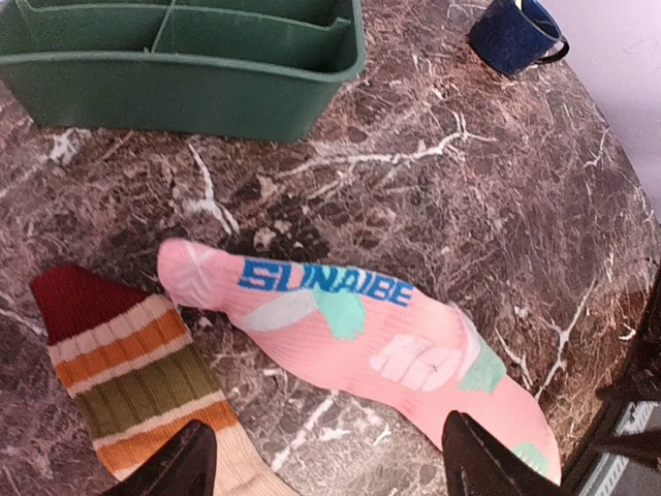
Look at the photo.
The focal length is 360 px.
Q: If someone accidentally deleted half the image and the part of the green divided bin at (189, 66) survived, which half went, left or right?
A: right
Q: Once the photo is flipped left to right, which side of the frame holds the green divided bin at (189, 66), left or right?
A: right
